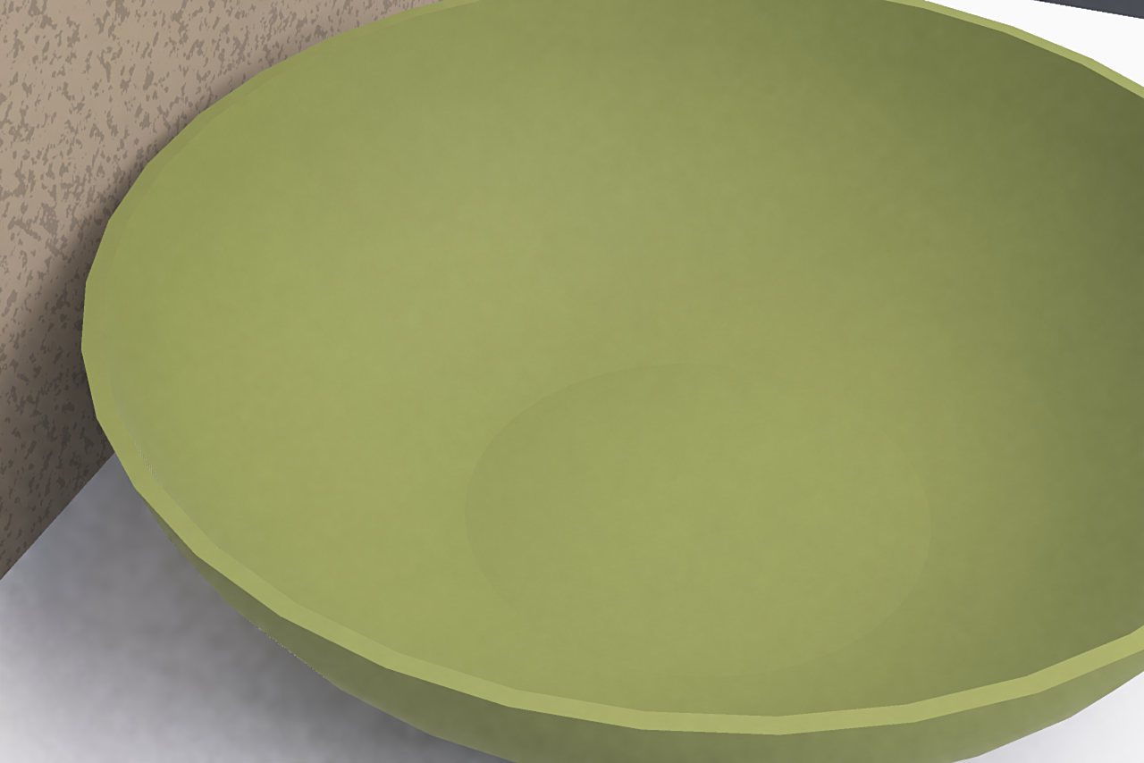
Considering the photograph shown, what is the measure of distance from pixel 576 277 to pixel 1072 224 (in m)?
0.091

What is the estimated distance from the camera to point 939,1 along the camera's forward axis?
52.1 cm

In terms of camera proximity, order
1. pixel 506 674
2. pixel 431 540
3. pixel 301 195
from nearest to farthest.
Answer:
pixel 506 674, pixel 431 540, pixel 301 195

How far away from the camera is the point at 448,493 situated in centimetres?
37.8

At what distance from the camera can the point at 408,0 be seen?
1.515 feet

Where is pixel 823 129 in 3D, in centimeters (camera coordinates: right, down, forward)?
(4.8, -4.8, 42.0)

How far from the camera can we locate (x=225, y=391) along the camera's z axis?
365mm

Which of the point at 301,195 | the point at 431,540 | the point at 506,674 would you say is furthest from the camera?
the point at 301,195

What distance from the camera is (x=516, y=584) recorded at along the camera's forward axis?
0.361 m

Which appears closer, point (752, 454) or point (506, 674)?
point (506, 674)

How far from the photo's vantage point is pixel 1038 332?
0.393 m

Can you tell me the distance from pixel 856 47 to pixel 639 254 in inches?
2.21

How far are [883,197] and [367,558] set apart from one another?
0.125m

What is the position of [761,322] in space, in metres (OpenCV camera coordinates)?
(0.035, -0.011, 0.414)

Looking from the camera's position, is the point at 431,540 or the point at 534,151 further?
the point at 534,151

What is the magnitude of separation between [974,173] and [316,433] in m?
0.131

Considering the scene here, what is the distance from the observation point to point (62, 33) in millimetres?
344

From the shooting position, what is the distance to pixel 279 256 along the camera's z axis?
38.9 cm

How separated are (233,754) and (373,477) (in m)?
0.059

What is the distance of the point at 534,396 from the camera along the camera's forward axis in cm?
39.9

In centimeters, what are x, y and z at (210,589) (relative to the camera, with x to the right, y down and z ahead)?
(-6.0, 3.4, 36.6)

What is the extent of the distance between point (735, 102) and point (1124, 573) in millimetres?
128
